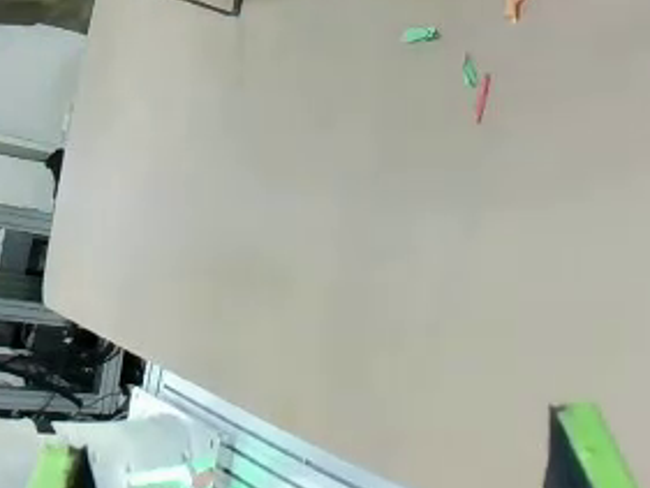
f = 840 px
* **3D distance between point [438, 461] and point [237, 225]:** 13 inches.
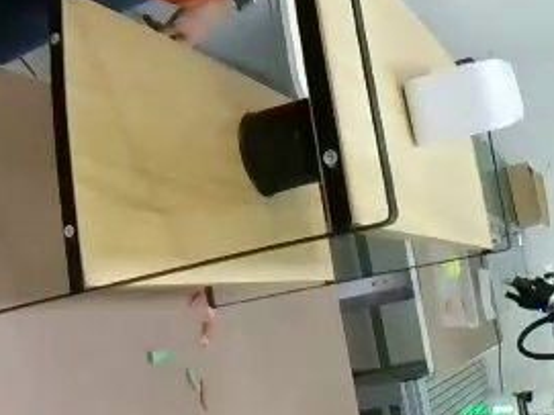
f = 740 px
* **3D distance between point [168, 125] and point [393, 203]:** 10 inches.
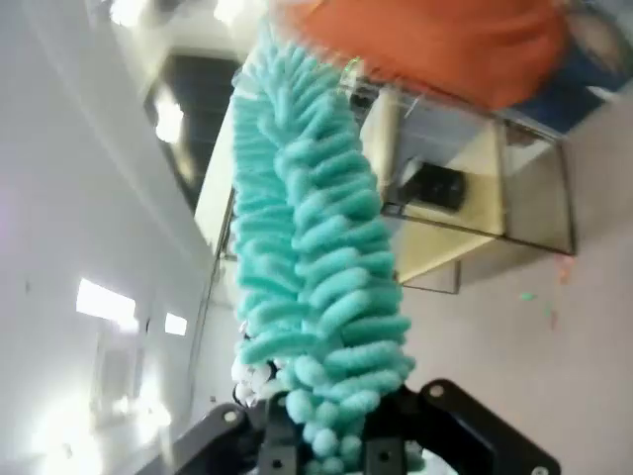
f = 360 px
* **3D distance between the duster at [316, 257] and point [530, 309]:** 23 inches.
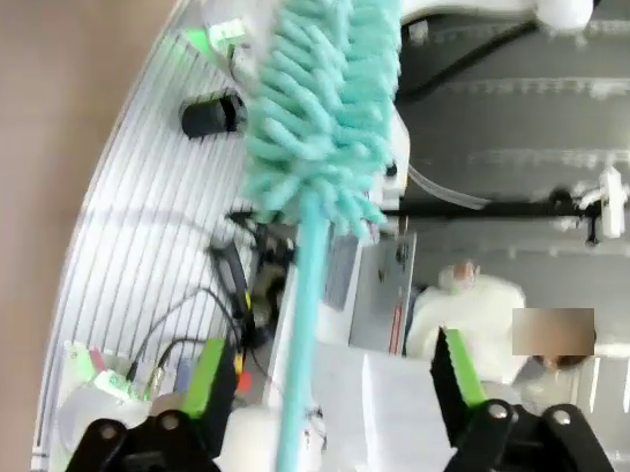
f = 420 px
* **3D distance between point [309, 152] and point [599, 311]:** 96 inches.
